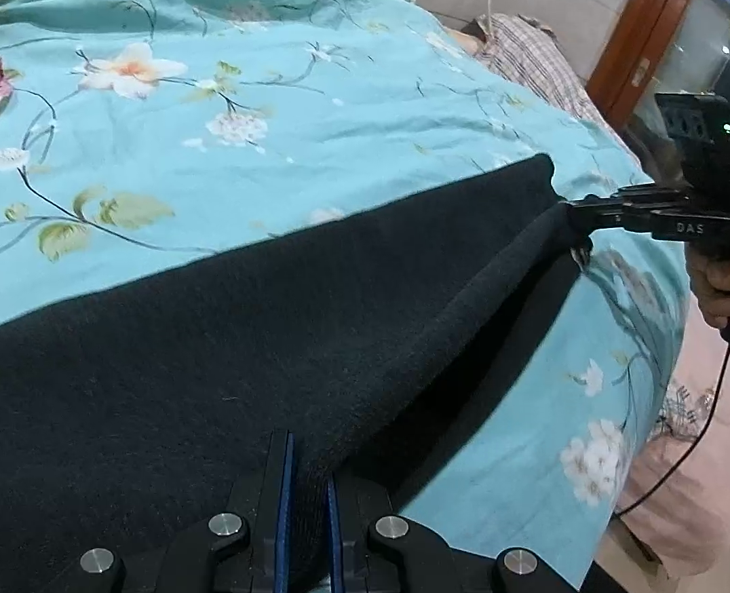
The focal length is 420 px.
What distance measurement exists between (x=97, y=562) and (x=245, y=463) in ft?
0.28

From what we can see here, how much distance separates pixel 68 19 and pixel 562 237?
0.54 meters

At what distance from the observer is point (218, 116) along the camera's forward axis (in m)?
0.31

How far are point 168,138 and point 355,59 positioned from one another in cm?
27.5

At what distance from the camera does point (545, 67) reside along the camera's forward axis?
51.13 inches

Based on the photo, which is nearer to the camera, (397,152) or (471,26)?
(397,152)

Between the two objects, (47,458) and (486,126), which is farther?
(486,126)

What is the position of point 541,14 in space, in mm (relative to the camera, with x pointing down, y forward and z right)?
(-1206, 1371, 790)

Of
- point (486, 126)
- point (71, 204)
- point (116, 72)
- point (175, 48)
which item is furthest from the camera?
point (486, 126)

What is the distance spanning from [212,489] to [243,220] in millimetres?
158

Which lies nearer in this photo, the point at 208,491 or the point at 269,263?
the point at 208,491

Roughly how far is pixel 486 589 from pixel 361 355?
12.6 centimetres

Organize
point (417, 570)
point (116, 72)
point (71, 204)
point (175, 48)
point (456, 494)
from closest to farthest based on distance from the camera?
point (417, 570)
point (456, 494)
point (71, 204)
point (116, 72)
point (175, 48)

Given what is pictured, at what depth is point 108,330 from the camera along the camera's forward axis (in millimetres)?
145

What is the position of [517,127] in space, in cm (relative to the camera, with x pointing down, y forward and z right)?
(-21.9, 48.4, 20.0)

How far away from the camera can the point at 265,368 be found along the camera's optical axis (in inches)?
6.33

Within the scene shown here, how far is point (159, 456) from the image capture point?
12.6 centimetres

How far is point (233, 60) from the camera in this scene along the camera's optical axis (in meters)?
0.38

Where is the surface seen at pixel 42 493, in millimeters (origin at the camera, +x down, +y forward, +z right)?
(67, 101, -110)

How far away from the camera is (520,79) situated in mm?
1281

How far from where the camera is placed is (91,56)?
31.5 centimetres

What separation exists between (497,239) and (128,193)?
0.24 meters

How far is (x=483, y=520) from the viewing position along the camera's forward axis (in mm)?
165
